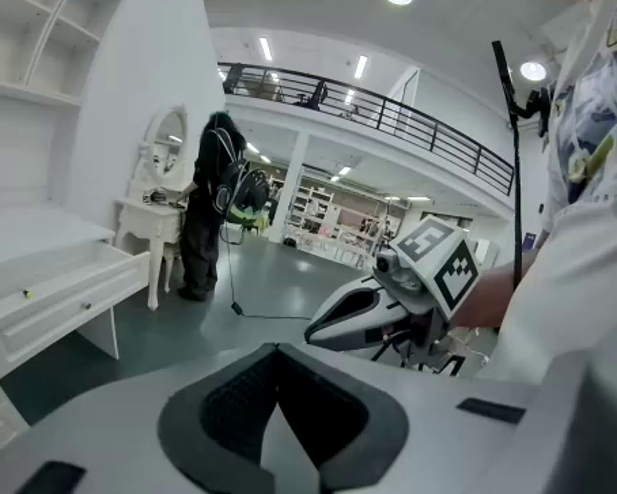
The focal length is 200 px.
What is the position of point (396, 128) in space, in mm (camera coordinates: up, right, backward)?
(1946, 1506, -3092)

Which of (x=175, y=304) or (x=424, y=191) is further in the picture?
(x=424, y=191)

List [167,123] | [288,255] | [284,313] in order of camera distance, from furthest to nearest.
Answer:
[288,255]
[284,313]
[167,123]

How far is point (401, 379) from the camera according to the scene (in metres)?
0.07

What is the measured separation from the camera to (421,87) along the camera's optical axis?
9.983 ft

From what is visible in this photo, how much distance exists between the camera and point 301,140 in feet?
10.53

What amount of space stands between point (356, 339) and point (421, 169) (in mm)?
3764

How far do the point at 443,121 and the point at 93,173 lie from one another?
4.79 meters

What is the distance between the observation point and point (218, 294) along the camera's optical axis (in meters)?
1.80

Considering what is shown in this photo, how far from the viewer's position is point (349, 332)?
0.666 feet

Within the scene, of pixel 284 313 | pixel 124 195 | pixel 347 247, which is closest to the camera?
pixel 124 195

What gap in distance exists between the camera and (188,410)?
46 mm

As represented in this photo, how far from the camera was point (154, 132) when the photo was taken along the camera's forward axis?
1104mm

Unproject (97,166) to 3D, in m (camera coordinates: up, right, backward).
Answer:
(0.478, -1.205, -0.774)

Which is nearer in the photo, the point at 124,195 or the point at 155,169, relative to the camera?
the point at 124,195

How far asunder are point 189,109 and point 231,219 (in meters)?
1.18

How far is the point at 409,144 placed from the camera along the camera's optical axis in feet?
9.82

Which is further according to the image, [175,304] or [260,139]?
[260,139]

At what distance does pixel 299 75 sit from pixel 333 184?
8.452 feet

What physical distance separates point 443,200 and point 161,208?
188.34 inches

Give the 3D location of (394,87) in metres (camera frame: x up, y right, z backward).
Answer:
(3.496, 2.028, -3.825)

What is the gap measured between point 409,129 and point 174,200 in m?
3.65

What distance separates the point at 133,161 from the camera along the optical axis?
3.459 ft
